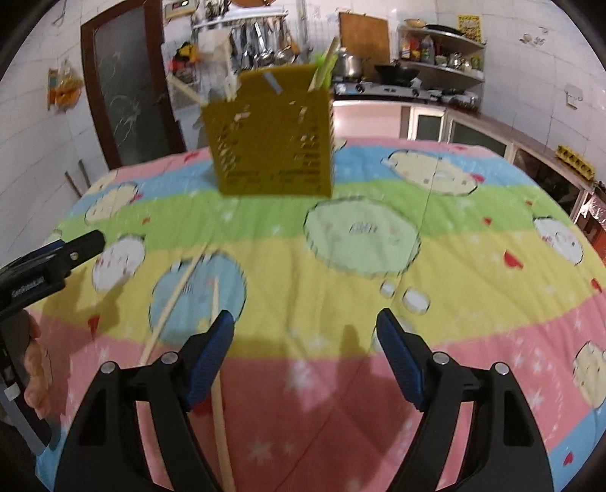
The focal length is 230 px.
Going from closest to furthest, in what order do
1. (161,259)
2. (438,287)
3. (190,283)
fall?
(438,287) → (190,283) → (161,259)

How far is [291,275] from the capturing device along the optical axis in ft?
0.622

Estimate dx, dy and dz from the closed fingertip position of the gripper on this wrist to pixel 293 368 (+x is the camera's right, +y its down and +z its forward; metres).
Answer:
(-0.008, 0.039, 0.004)

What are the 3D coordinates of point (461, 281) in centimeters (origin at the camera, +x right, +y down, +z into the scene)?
(13.4, 2.8, 16.5)

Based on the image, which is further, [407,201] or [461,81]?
[461,81]

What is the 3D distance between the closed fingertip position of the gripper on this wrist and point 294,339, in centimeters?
3.2

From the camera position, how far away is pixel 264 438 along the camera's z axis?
0.099 meters

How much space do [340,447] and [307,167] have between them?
26.3 cm

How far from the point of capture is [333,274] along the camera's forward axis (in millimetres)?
187

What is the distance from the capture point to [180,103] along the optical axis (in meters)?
1.167

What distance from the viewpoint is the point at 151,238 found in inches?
9.72

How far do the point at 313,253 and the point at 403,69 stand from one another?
1.530 metres

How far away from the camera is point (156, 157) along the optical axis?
1.356 m

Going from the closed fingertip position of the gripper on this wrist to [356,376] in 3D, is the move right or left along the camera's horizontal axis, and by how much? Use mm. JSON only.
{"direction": "right", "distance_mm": 31}

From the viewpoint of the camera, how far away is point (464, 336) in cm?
13.0

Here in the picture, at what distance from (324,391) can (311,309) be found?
6.1 centimetres

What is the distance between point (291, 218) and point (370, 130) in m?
1.235

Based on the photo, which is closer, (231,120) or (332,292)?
(332,292)

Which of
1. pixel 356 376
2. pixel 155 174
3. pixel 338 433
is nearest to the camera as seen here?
pixel 338 433

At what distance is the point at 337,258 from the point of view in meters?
0.199

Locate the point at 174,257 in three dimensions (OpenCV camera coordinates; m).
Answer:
(-0.135, 0.009, 0.217)

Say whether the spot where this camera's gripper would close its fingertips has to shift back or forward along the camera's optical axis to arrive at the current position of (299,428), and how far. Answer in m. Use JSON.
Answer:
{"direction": "back", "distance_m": 0.025}

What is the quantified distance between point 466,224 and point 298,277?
195mm

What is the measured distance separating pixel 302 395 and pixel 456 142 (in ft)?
5.540

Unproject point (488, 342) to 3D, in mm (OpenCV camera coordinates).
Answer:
(135, 69, 121)

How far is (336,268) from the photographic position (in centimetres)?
19.2

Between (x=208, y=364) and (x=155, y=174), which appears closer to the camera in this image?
(x=208, y=364)
